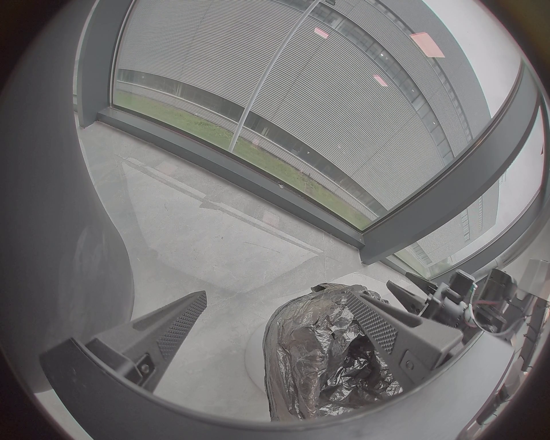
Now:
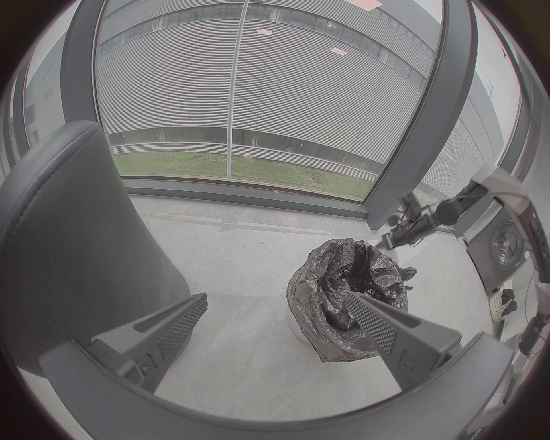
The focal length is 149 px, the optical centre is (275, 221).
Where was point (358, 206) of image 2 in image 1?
[357, 234]
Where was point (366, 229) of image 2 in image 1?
[358, 261]
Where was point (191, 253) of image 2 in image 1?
[152, 225]
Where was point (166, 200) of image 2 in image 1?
[149, 148]
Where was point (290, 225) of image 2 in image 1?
[285, 231]
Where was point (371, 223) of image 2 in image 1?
[364, 257]
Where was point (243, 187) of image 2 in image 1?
[245, 167]
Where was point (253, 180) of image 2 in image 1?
[259, 163]
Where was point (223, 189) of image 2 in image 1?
[221, 159]
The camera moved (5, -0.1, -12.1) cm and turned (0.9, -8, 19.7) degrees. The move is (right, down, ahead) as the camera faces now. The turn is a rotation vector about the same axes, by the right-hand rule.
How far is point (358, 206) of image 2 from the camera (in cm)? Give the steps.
Same point in image 1: (357, 234)
Lens distortion: too large to triangulate
Depth ≈ 75.5 cm
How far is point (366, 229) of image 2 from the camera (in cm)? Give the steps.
Same point in image 1: (358, 261)
Lens distortion: too large to triangulate
Depth ≈ 70.8 cm
